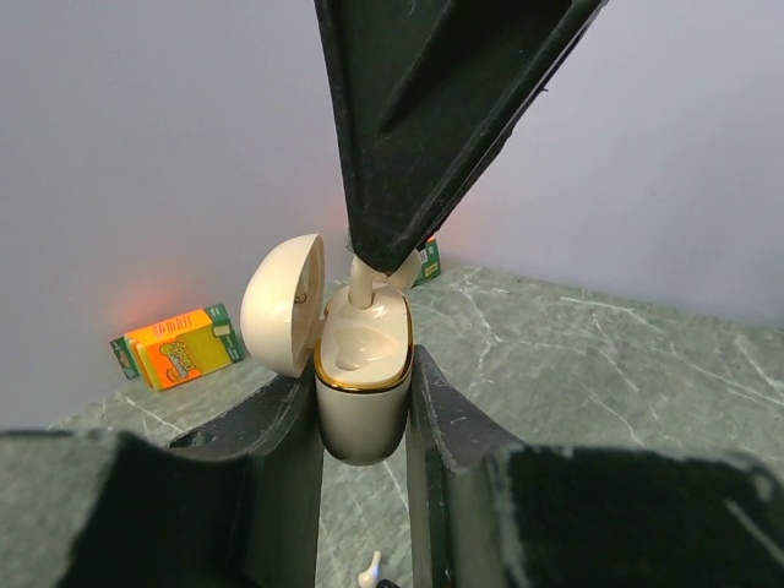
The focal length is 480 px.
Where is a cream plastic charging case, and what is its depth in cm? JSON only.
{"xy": [360, 348], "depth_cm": 11.4}
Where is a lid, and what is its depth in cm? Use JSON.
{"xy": [284, 293], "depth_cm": 10.1}
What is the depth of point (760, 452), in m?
0.41
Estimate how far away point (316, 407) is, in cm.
11.0
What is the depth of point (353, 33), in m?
0.11
